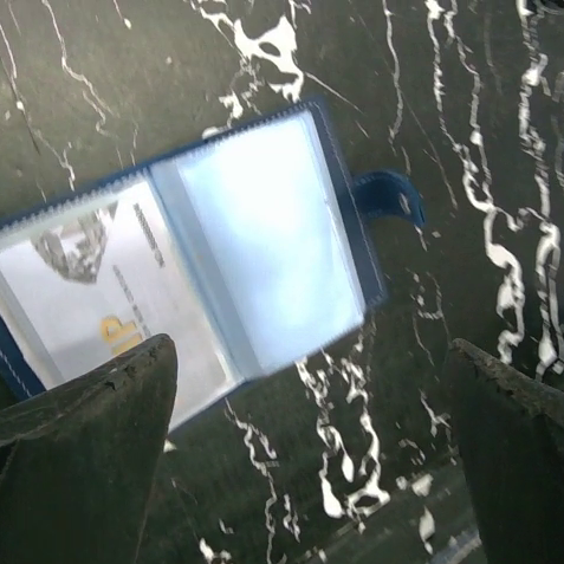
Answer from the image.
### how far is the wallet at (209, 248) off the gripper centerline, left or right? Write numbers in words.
Left: four centimetres.

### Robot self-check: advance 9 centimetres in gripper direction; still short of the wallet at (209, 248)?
No.

